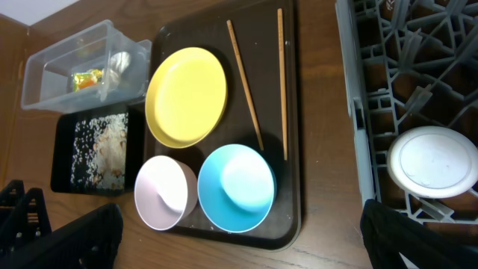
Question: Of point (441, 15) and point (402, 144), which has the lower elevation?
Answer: point (441, 15)

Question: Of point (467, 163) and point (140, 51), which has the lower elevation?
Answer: point (140, 51)

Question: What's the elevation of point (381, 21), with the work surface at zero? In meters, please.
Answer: 0.019m

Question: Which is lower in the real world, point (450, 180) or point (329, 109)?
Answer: point (329, 109)

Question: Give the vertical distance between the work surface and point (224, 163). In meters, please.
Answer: 0.021m

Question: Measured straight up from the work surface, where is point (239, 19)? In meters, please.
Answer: 0.000m

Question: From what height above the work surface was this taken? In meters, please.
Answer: 0.345m

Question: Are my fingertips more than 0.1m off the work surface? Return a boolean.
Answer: true

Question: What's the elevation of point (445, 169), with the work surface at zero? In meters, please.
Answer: 0.103m

